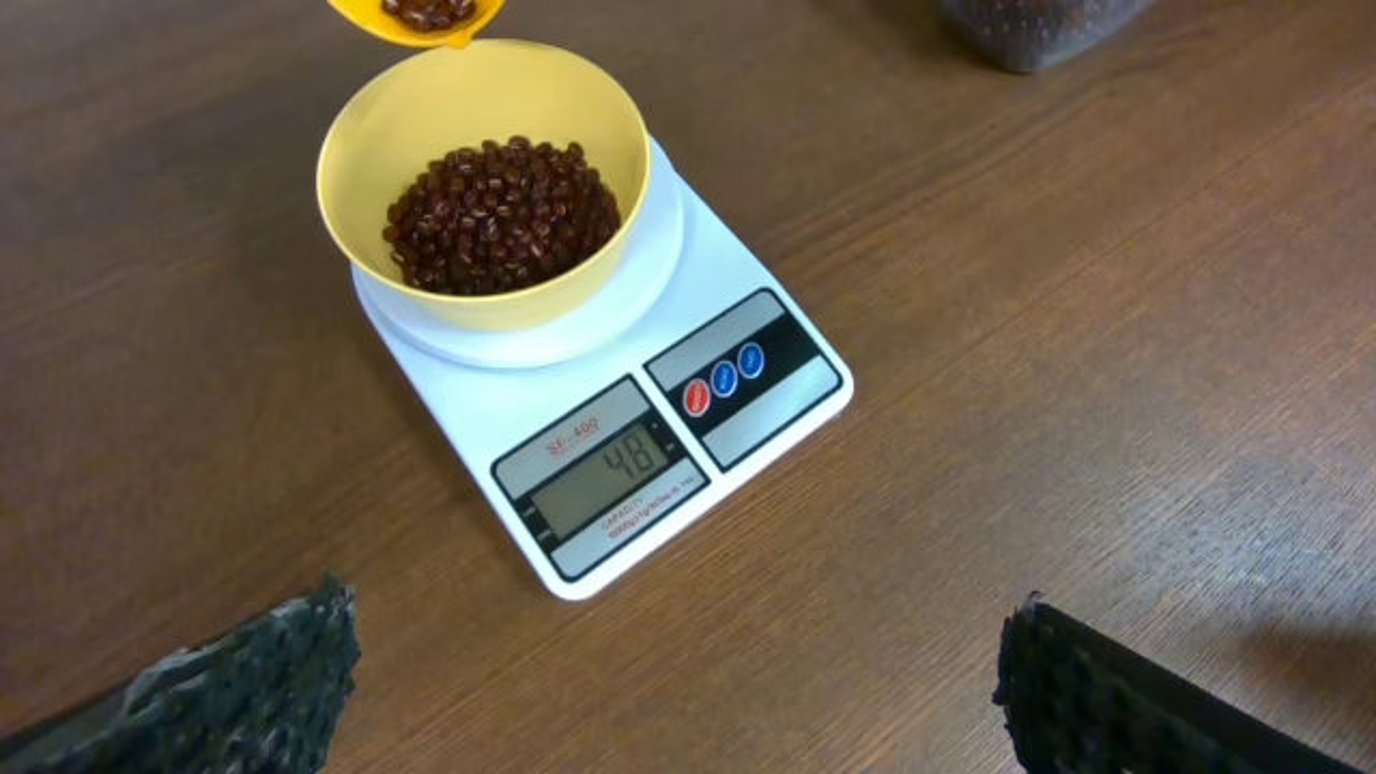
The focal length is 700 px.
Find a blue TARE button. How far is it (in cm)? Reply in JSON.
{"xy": [753, 355], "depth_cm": 29.8}
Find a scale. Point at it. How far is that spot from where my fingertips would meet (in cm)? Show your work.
Where the fingertips would meet: at (681, 635), depth ~ 9.5 cm
Scale: at (613, 411), depth ~ 28.3 cm
Forward = object depth - fingertip depth = 28.3 - 9.5 = 18.8 cm
Right of the fingertips ~ -2.9 cm
Down from the fingertips ~ -2.4 cm
Total distance = sqrt(forward**2 + right**2 + down**2) = sqrt(18.8**2 + (-2.9)**2 + (-2.4)**2) = 19.2 cm
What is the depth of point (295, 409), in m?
0.300
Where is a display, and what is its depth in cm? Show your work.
Location: (628, 461)
Edge pixels: (546, 517), (654, 442)
Apparent span = sqrt((654 - 546)**2 + (517 - 442)**2) = 131 px
Actual span ~ 5.1 cm
Depth = focal length * actual span / apparent span = 700 * 5.1 / 131 = 27.3 cm
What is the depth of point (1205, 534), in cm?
29.7
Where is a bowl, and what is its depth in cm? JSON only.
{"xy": [495, 89], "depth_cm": 28.8}
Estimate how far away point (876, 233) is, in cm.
35.3
